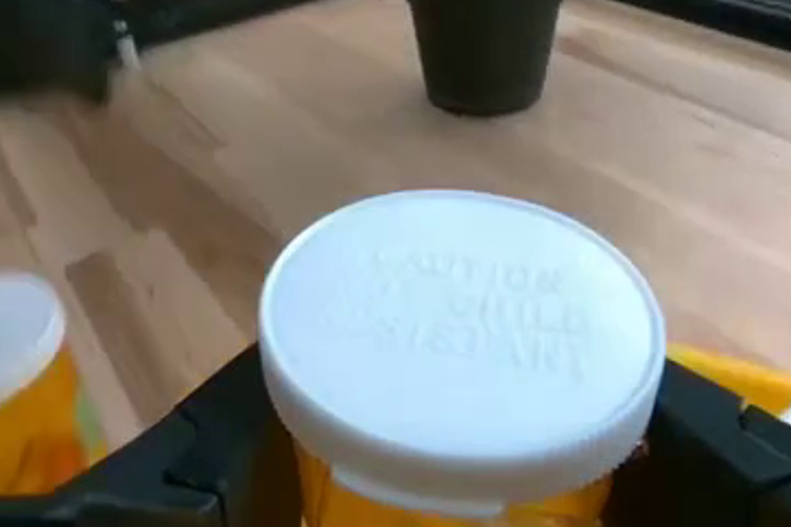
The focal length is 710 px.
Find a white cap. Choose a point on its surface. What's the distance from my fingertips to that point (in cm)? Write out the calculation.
Where the fingertips would meet: at (451, 343), depth ≈ 10.9 cm
White cap: at (464, 331), depth ≈ 7.4 cm
Forward = object depth − fingertip depth = 7.4 − 10.9 = -3.5 cm
Right of the fingertips ≈ -0.2 cm
Down from the fingertips ≈ -0.7 cm
Total distance = √(forward² + right² + down²) = √((-3.5)² + (-0.2)² + (-0.7)²) = 3.6 cm
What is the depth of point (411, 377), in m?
0.07
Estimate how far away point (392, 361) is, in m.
0.07
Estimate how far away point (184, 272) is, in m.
0.29
